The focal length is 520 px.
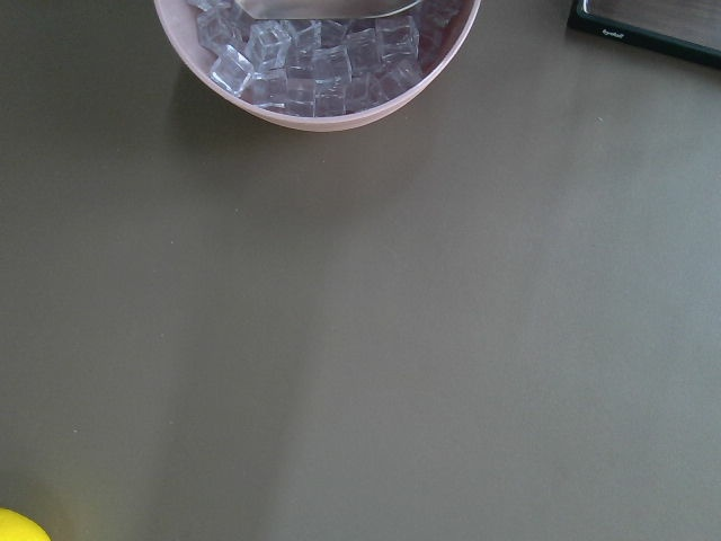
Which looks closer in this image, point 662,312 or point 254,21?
point 254,21

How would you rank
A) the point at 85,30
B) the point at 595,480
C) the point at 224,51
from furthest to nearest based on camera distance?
the point at 85,30
the point at 595,480
the point at 224,51

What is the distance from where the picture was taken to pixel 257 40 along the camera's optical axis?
349 millimetres

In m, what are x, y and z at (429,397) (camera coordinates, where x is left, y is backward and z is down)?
(-0.050, -0.387, 0.095)

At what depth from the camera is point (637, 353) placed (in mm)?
388

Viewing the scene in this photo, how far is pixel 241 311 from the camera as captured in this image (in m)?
0.39

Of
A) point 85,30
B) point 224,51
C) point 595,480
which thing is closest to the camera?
point 224,51

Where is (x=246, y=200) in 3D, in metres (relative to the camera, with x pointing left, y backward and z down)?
(0.089, -0.398, -0.053)

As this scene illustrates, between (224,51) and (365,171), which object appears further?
(365,171)

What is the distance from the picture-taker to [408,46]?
0.34m

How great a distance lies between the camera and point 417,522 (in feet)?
1.25

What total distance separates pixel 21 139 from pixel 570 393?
46.1 cm

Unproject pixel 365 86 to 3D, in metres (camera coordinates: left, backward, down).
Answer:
(-0.002, -0.344, -0.121)

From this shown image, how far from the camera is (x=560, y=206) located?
1.300 ft

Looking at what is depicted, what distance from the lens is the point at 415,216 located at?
0.40 m

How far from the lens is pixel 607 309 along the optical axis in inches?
15.38

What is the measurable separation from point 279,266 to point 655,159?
0.979 ft

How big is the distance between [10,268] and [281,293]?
0.680 feet

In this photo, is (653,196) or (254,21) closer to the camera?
(254,21)

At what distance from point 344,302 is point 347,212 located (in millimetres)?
69

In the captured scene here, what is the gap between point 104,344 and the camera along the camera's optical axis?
39.1 cm

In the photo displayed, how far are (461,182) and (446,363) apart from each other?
138 mm

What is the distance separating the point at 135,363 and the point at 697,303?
424 millimetres
